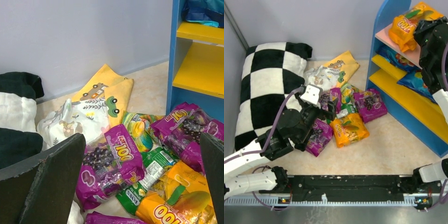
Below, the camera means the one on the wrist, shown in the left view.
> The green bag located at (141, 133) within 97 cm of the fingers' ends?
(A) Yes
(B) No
(A)
